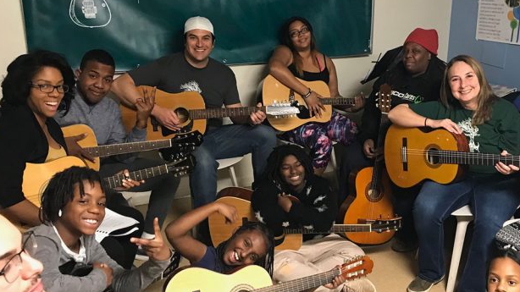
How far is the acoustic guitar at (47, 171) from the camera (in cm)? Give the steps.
Endpoints: (27, 199), (75, 156)
Real size ~ 26.4 cm
Size in the image = sqrt((75 - 27)**2 + (199 - 156)**2) = 64 px
Focal length ~ 540 px
Distance = focal length * real size / size in the image = 540 * 26.4 / 64 = 222.8 cm
